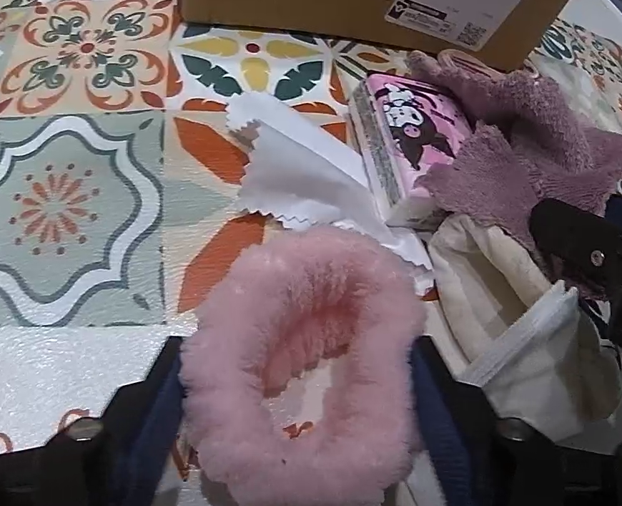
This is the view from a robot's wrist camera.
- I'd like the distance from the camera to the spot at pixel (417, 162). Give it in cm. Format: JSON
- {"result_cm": 16.5}
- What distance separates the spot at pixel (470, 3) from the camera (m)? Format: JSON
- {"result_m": 0.211}
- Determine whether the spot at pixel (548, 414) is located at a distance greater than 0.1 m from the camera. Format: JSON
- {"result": true}
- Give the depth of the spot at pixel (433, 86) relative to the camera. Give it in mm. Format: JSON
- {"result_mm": 196}
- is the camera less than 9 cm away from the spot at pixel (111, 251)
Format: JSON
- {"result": false}
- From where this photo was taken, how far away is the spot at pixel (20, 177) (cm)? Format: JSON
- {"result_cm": 15.1}
